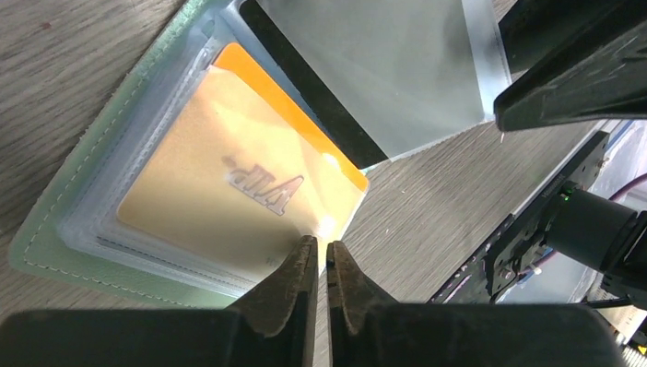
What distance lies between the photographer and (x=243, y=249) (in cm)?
12.8

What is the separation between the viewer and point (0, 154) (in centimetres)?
9.4

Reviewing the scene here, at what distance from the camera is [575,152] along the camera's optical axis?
0.380 metres

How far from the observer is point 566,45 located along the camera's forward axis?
101 millimetres

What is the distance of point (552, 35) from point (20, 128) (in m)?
0.149

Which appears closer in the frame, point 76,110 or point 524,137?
point 76,110

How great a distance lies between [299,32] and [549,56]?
0.070m

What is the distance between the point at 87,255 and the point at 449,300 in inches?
11.17

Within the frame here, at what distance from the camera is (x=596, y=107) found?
0.112 m

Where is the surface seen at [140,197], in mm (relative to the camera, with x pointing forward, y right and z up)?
(100, -46, -4)

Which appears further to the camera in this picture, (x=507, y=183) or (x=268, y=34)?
(x=507, y=183)

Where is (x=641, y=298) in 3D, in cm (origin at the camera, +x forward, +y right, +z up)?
(30.1, 24.7, -8.9)

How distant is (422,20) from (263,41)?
0.153ft

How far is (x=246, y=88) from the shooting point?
0.109m

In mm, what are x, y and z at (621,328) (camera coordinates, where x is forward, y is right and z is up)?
(800, 617, -300)

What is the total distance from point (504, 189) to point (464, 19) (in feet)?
0.728

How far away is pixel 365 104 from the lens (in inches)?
5.37

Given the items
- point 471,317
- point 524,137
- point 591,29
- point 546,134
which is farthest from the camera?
point 546,134

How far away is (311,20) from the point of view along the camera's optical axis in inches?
4.71

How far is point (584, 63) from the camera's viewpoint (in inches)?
3.84

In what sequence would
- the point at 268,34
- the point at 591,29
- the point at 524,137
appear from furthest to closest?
the point at 524,137 > the point at 268,34 > the point at 591,29

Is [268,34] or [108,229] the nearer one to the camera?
[108,229]

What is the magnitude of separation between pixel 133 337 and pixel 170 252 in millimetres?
85
